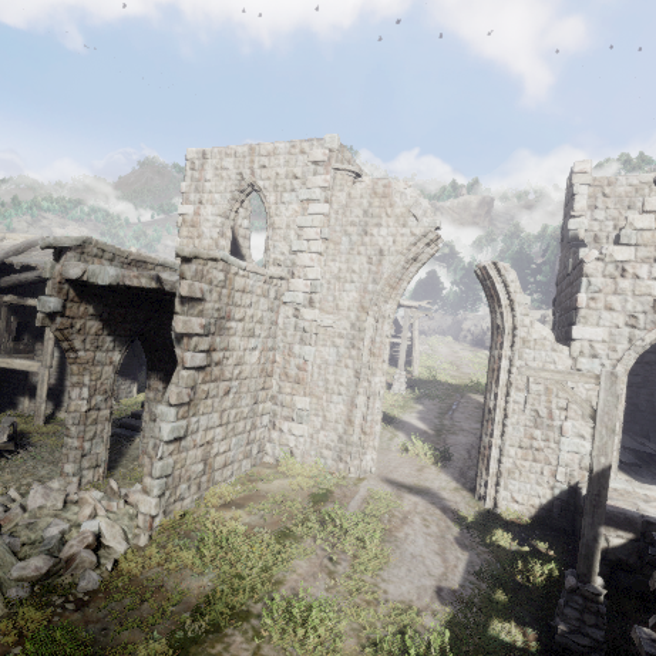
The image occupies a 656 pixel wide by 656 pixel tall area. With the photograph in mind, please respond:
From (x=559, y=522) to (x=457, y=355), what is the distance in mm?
30712

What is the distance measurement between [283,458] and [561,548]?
7647 mm

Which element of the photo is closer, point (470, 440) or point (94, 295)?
point (94, 295)

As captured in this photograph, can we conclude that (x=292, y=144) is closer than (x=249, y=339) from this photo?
No

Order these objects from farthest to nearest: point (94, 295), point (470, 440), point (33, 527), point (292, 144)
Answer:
point (470, 440)
point (292, 144)
point (94, 295)
point (33, 527)

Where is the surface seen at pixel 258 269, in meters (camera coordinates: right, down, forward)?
(-2.10, -1.73, 13.32)

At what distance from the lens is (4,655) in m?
6.48

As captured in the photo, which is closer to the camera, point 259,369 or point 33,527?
point 33,527

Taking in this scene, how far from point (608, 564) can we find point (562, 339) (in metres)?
6.64

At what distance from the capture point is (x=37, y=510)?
9.60m

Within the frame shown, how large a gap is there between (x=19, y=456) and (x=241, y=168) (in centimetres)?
1234

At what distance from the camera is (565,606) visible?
797 centimetres

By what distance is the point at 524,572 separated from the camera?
9735 mm

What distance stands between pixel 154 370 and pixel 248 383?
331 centimetres

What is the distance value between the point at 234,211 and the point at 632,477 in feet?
47.7

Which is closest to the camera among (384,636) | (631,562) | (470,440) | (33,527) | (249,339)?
(384,636)

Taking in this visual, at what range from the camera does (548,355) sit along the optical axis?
12730 mm

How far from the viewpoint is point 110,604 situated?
784 centimetres

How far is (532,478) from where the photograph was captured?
1271 cm

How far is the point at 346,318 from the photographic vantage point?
1464 cm

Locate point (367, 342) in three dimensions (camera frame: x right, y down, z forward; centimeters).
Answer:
(117, 43, 1414)

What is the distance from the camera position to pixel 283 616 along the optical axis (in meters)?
7.87

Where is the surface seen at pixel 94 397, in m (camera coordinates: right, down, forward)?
(-6.46, 1.92, 12.05)
